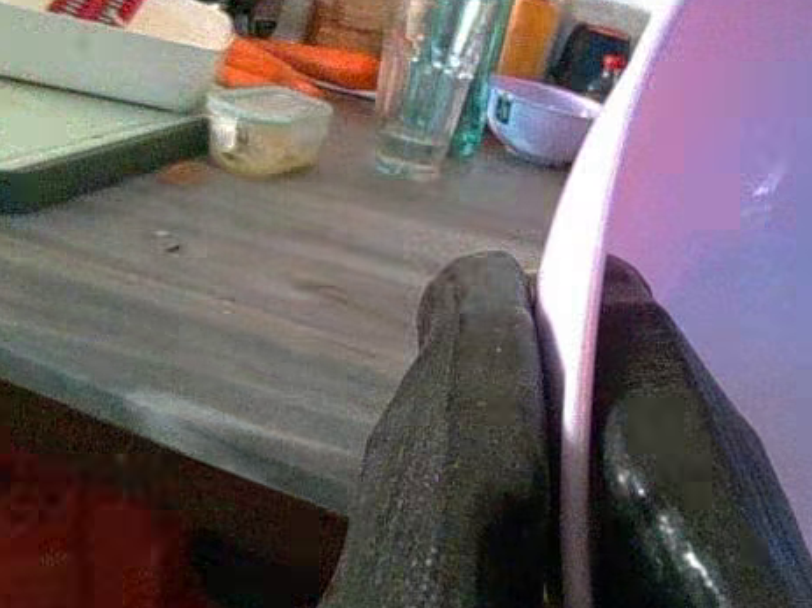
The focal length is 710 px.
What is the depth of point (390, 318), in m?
0.347
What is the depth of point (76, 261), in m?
0.322
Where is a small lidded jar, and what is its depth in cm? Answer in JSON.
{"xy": [269, 128], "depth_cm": 45.5}
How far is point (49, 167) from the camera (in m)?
0.357
